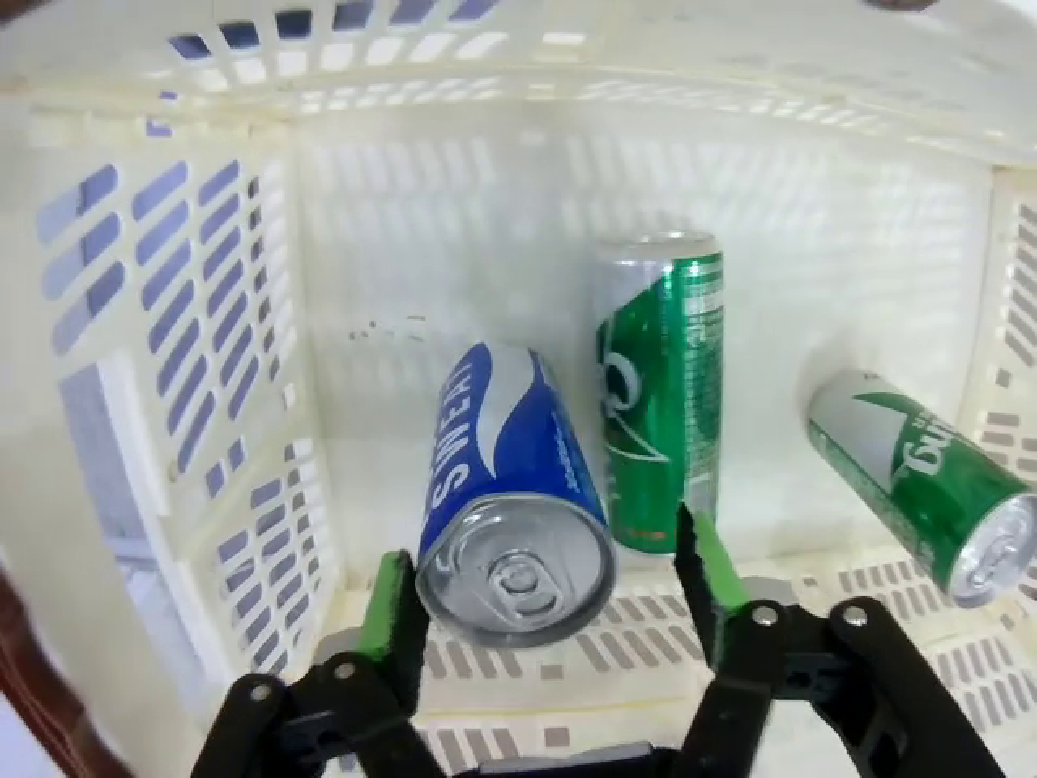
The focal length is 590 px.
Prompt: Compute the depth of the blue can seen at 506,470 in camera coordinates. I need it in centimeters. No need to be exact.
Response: I'd estimate 15 cm.

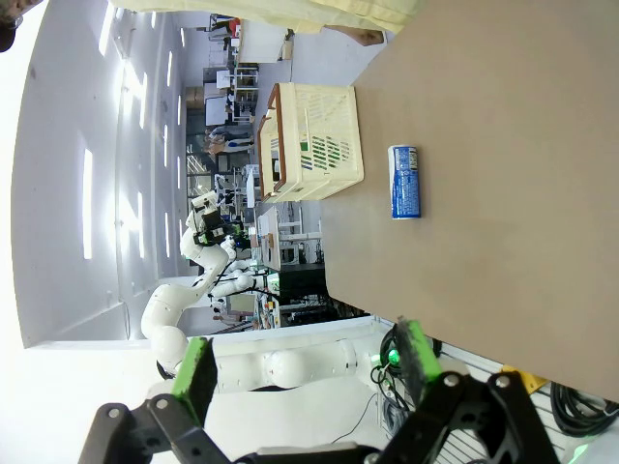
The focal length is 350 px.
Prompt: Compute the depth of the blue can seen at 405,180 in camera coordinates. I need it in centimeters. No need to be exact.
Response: I'd estimate 59 cm.

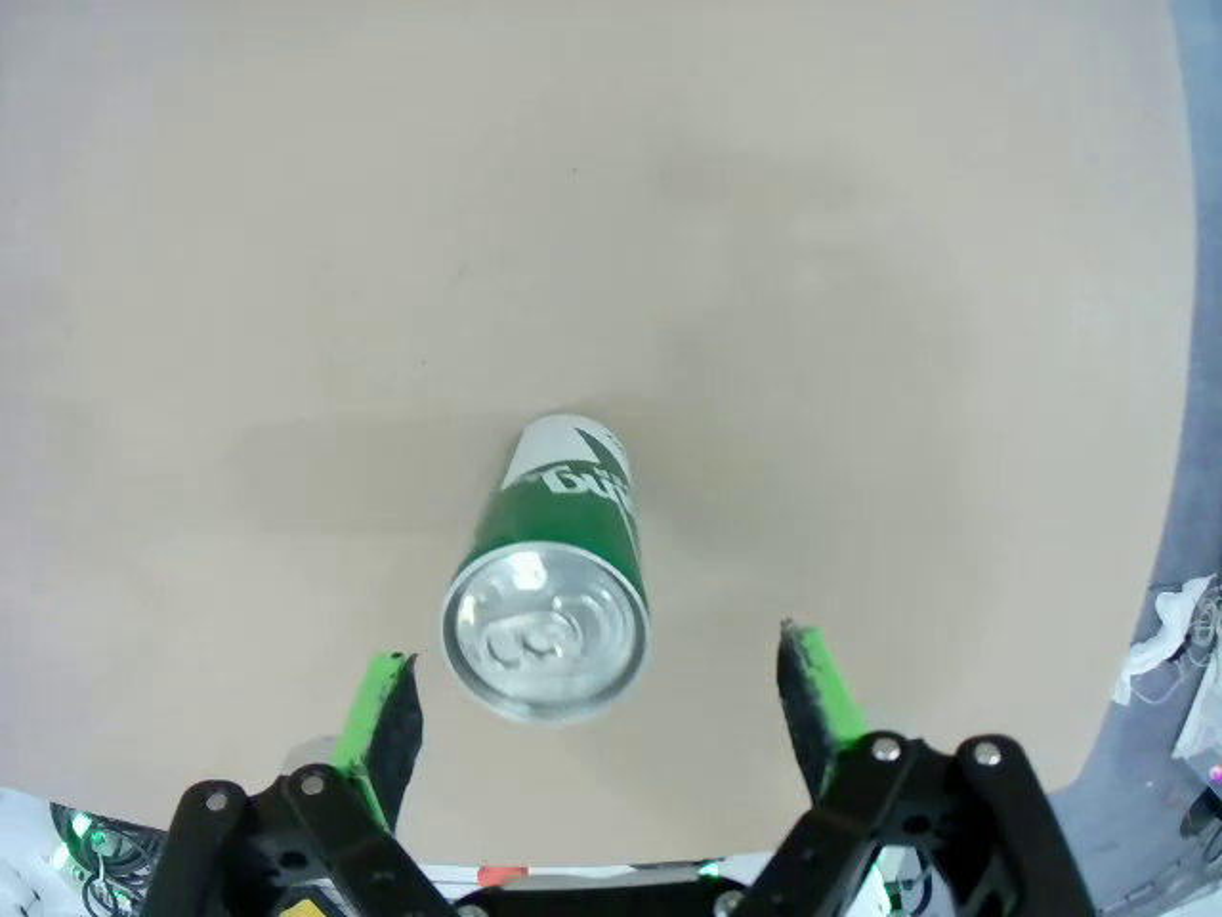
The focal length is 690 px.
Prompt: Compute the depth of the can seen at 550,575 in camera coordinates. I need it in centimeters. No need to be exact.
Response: I'd estimate 16 cm.

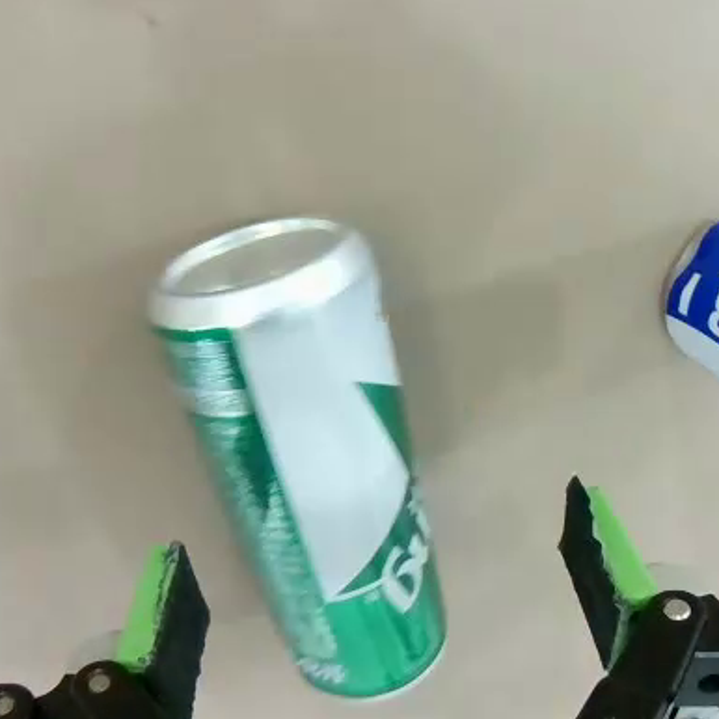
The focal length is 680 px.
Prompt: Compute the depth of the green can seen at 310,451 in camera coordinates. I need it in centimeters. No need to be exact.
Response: I'd estimate 14 cm.

